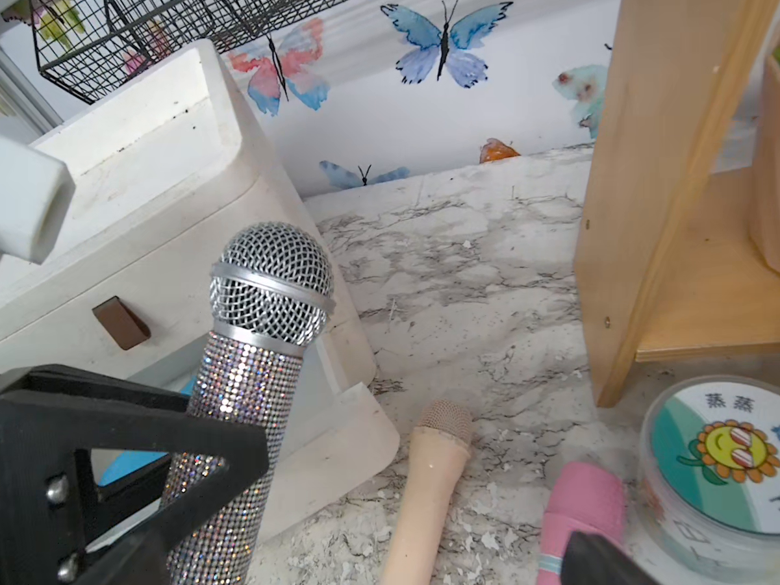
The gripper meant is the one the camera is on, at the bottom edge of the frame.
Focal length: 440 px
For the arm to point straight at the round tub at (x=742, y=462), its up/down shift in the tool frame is 0.074 m down.
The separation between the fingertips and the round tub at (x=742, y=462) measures 0.236 m.
